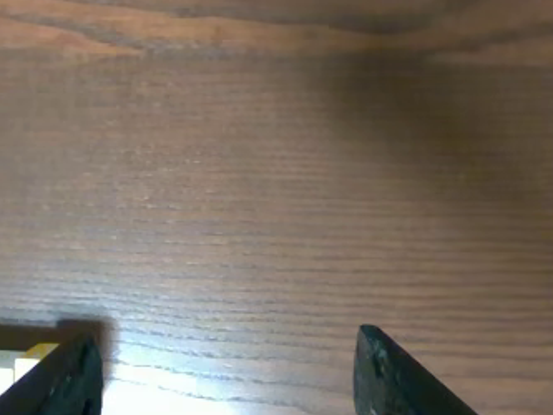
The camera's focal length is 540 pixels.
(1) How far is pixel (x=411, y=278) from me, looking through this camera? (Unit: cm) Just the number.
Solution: 26.7
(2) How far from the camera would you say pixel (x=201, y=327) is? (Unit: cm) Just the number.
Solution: 26.1
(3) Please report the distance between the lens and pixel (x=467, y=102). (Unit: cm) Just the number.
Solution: 26.9
